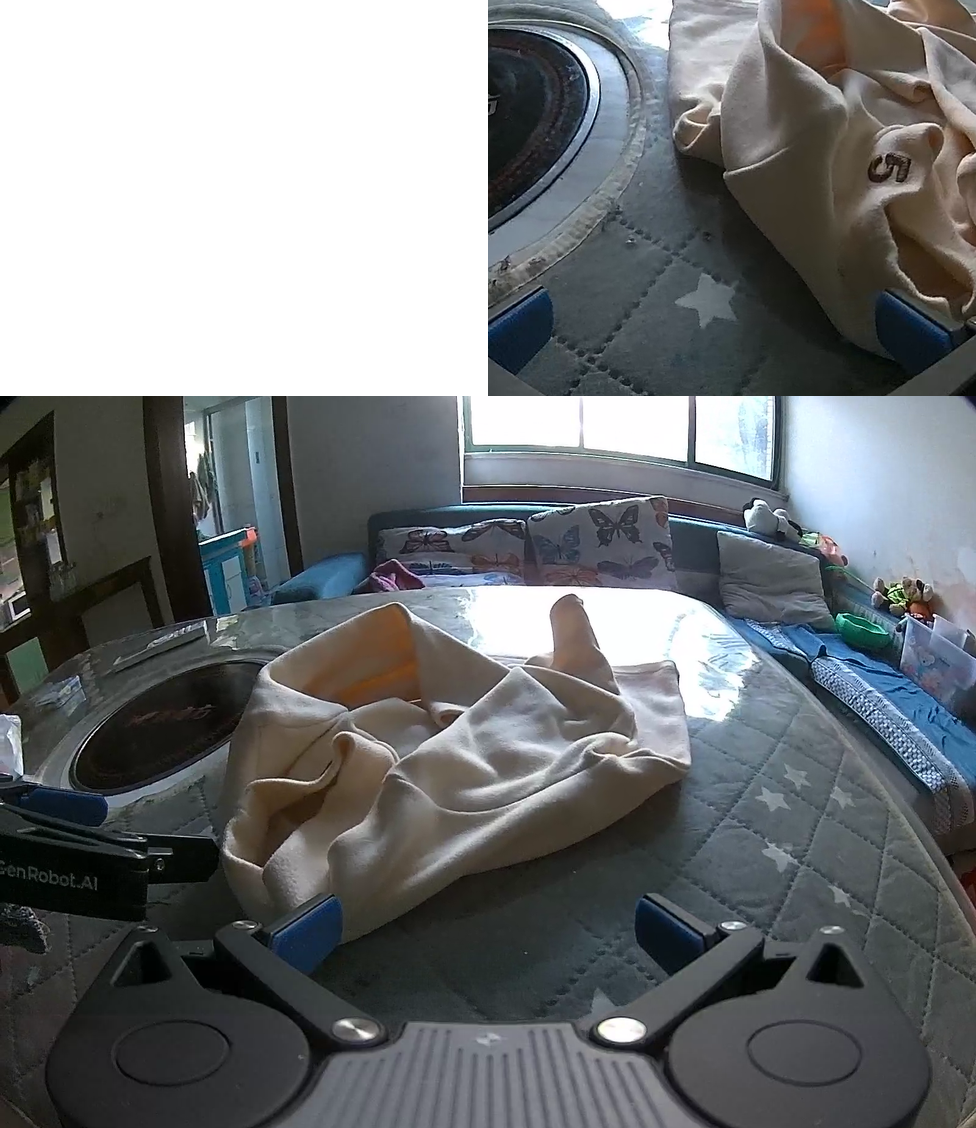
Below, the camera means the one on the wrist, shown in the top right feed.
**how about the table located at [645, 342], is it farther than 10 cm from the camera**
Yes

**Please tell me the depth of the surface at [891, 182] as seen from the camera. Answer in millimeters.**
Approx. 197 mm

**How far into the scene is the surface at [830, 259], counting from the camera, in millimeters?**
Approx. 179 mm

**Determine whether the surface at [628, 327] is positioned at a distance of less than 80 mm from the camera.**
No

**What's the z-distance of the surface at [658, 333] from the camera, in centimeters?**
Approx. 18.2 cm

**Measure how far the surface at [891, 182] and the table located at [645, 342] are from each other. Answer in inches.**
Approx. 4.5 in

